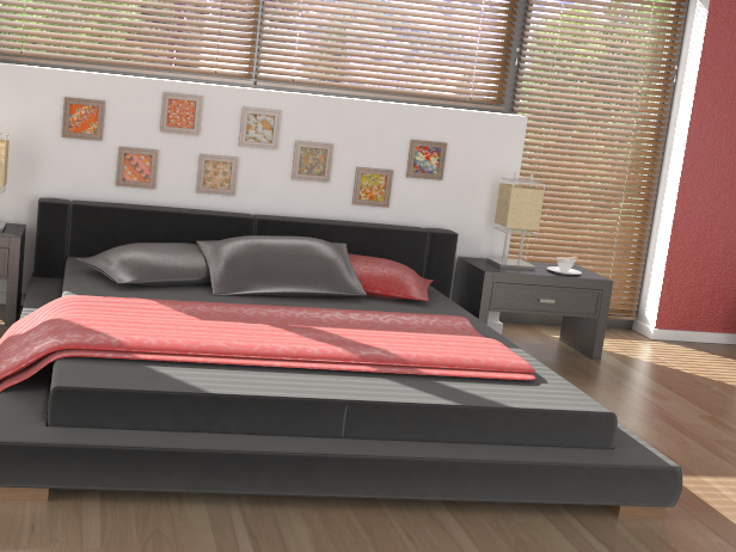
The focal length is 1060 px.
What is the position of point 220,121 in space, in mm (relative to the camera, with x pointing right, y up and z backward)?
(-752, 789, -5343)

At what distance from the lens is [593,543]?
130 inches

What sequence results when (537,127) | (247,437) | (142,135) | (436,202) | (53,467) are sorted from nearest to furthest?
1. (53,467)
2. (247,437)
3. (142,135)
4. (436,202)
5. (537,127)

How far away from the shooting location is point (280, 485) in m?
3.19

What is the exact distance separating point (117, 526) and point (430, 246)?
116 inches

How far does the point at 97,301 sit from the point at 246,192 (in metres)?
1.52

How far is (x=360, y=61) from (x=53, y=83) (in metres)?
1.65

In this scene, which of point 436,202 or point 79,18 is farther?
point 436,202

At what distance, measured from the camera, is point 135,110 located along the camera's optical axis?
5.23 metres

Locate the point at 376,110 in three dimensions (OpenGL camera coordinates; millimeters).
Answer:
(45, 864, -5538)

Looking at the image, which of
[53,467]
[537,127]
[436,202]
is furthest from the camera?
[537,127]

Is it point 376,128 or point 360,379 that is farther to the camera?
point 376,128

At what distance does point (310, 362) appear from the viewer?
366 centimetres

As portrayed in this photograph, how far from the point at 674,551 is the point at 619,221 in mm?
3273

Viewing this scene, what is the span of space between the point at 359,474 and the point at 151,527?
0.65 m

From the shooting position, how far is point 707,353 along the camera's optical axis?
6145 mm

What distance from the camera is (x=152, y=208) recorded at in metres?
5.19

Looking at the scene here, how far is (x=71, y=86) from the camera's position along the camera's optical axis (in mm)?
5122

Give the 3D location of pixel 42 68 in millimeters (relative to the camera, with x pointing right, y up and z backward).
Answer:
(-1597, 1018, -5068)

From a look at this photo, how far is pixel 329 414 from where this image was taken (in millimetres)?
3345

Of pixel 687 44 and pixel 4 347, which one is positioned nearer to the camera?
pixel 4 347

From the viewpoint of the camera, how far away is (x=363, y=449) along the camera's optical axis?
10.8 ft

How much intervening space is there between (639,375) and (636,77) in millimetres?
1803
